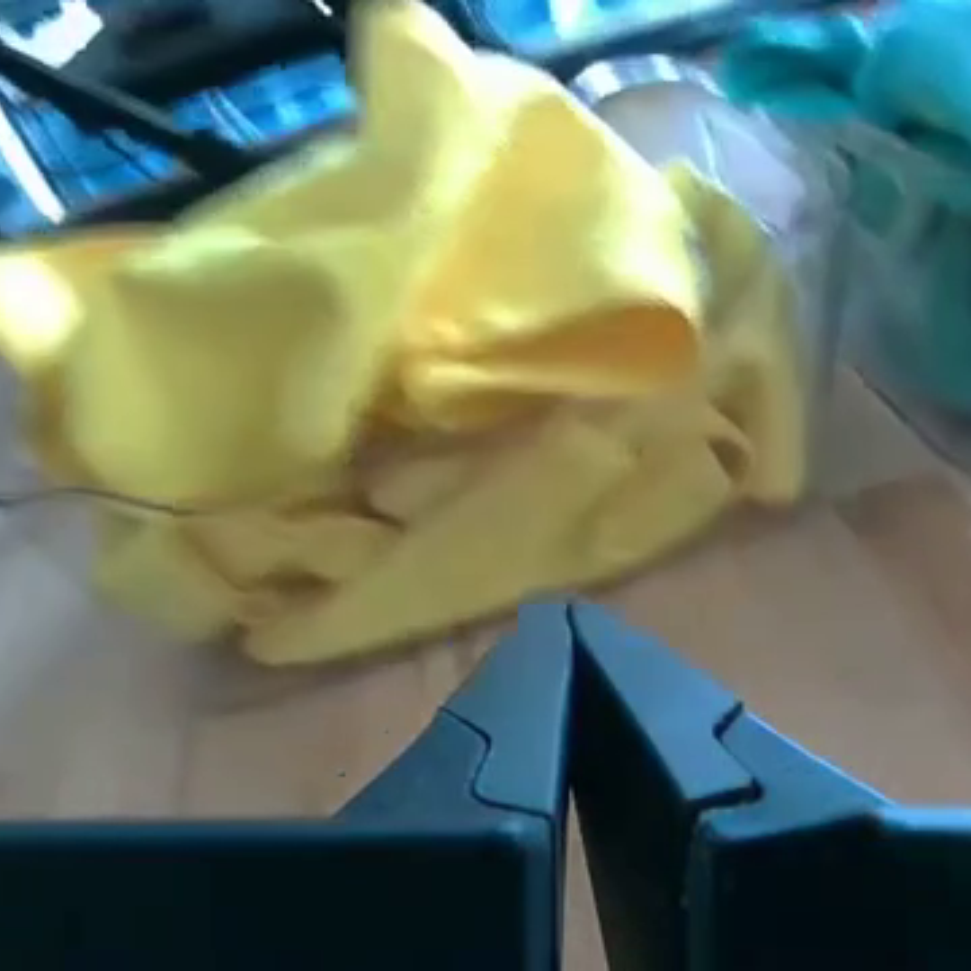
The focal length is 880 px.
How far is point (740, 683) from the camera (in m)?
0.247
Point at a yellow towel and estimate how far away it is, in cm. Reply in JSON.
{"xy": [435, 365], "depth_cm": 22.1}
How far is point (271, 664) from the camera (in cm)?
28.5
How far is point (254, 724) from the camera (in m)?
0.284
